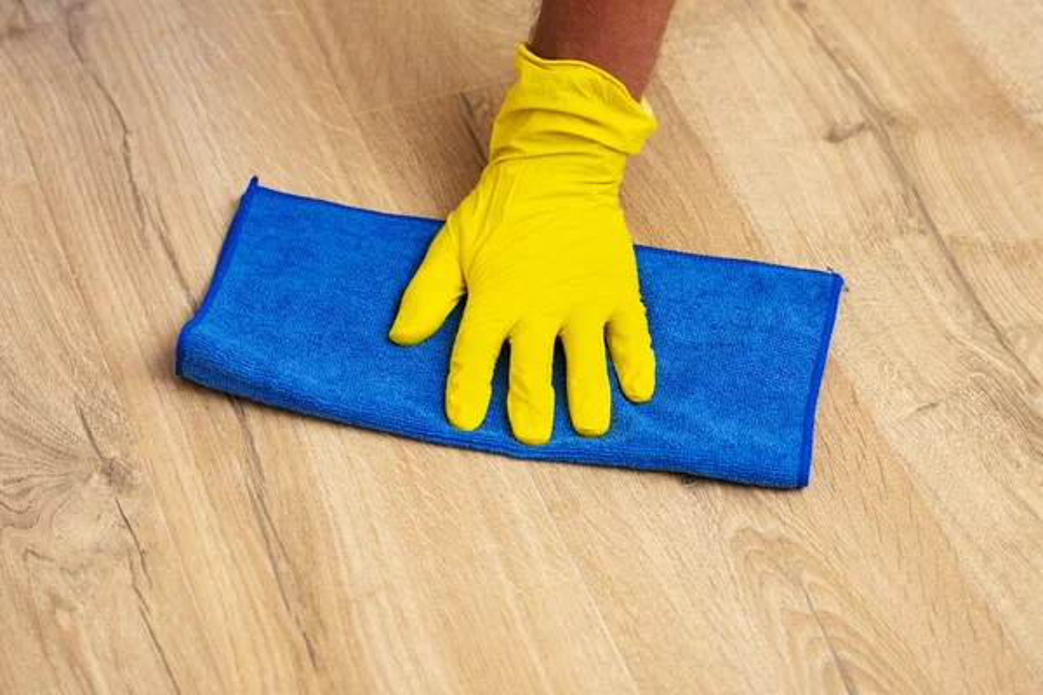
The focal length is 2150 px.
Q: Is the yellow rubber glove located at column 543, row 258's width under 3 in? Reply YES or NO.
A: NO
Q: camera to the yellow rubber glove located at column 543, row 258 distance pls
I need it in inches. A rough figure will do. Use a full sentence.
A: Seen from the camera, the yellow rubber glove located at column 543, row 258 lies at a depth of 53 in.
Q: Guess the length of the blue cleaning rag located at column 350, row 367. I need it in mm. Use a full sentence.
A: The physical length of the blue cleaning rag located at column 350, row 367 comes to roughly 384 mm.
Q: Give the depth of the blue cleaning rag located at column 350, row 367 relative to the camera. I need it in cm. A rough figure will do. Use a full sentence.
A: The blue cleaning rag located at column 350, row 367 appears at a camera distance of 131 cm.
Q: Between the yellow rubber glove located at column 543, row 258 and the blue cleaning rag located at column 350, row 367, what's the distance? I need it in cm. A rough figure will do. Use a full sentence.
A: Measured in 3D, the distance from the yellow rubber glove located at column 543, row 258 to the blue cleaning rag located at column 350, row 367 is 14 cm.
